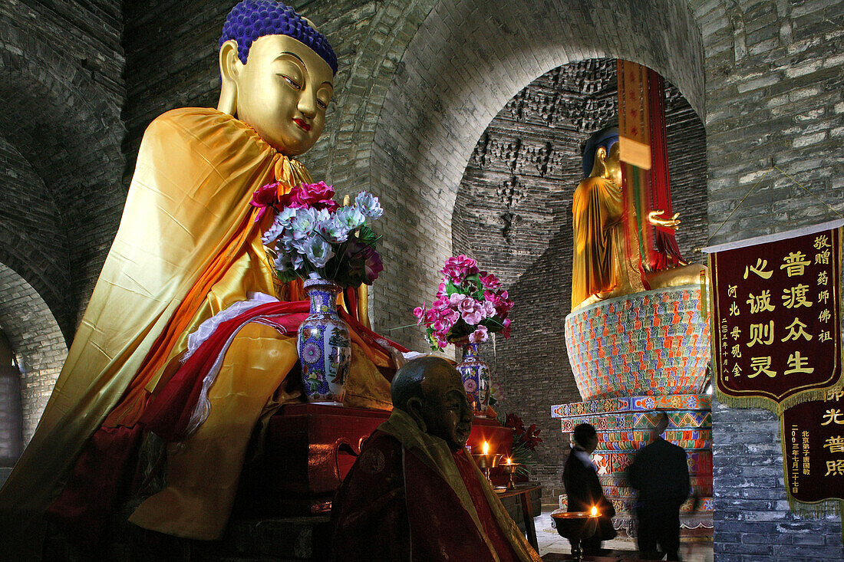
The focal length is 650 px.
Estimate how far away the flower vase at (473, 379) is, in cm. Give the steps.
Opposite edges: (462, 345), (486, 412)
Physical span ≈ 36.8 cm
Apparent span = √((486 - 462)² + (412 - 345)²) = 71 px
Distance from the camera = focal length × physical span / apparent span = 650 × 36.8 / 71 = 336.9 cm
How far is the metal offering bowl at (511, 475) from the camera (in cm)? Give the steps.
Opposite edges: (509, 462), (509, 488)
Physical span ≈ 12.8 cm
Apparent span = 488 - 462 = 26 px
Distance from the camera = focal length × physical span / apparent span = 650 × 12.8 / 26 = 320.0 cm
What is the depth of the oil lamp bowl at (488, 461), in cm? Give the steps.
Opposite edges: (472, 455), (504, 455)
Physical span ≈ 15.2 cm
Apparent span = 504 - 472 = 32 px
Distance from the camera = focal length × physical span / apparent span = 650 × 15.2 / 32 = 308.8 cm
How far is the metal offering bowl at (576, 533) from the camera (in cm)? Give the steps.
Opposite edges: (576, 511), (576, 561)
Physical span ≈ 19.4 cm
Apparent span = 561 - 511 = 50 px
Distance from the camera = focal length × physical span / apparent span = 650 × 19.4 / 50 = 252.2 cm
